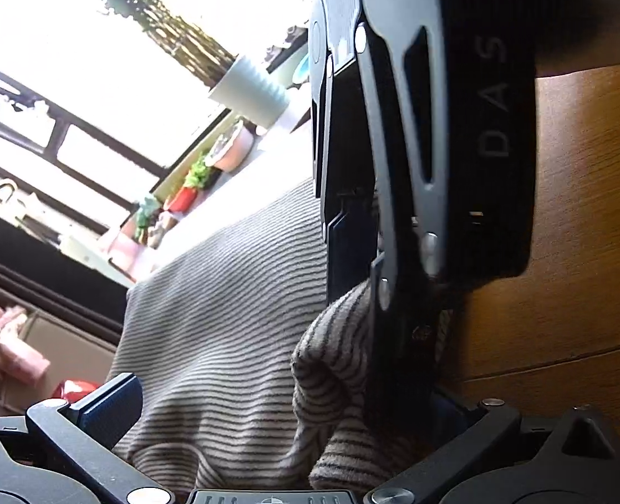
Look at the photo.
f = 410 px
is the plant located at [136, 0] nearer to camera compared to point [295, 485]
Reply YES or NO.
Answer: NO.
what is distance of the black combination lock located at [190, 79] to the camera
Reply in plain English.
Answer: I can't find the black combination lock in this picture.
